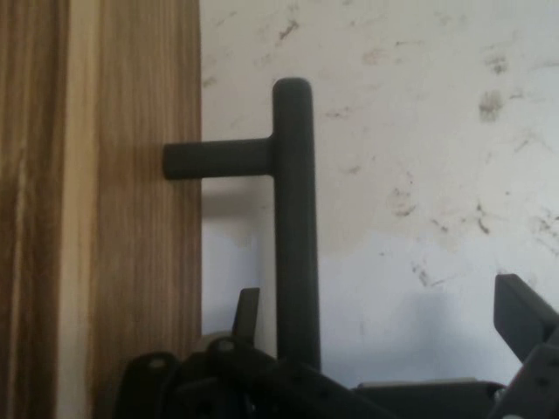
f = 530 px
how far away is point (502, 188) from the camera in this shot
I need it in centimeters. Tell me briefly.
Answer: The z-distance from the camera to point (502, 188) is 24.0 cm.
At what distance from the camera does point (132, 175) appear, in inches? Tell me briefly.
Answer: From the viewpoint of this photo, point (132, 175) is 6.5 in away.
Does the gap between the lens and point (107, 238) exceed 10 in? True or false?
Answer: False.
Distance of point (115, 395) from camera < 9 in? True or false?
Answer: True.
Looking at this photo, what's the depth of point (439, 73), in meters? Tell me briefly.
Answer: In this image, the depth of point (439, 73) is roughly 0.250 m.
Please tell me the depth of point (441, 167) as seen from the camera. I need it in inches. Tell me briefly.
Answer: From the lens, point (441, 167) is about 9.6 in away.
